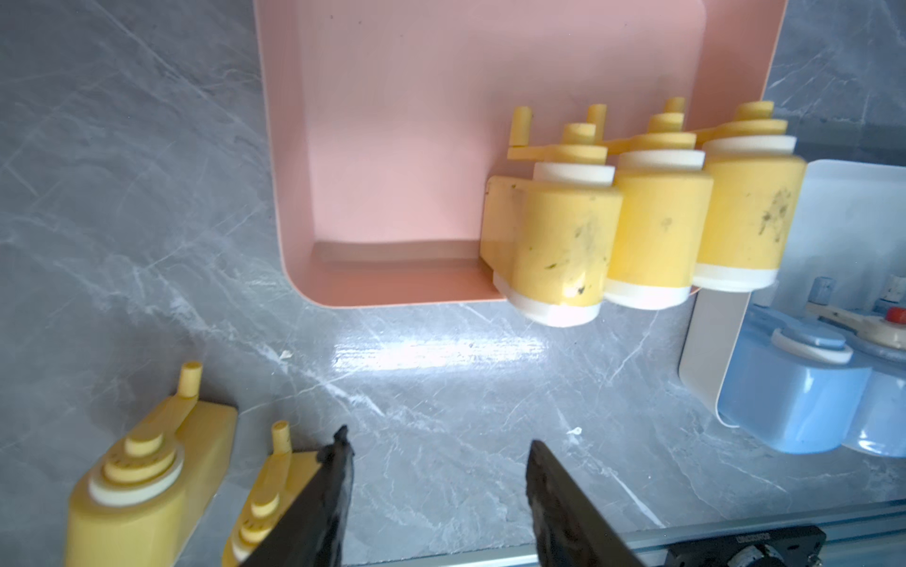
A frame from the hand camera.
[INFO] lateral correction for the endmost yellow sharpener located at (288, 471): Left
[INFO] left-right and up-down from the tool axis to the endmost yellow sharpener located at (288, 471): 10 centimeters left, then 12 centimeters down
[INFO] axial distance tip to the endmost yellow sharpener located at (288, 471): 7 centimeters
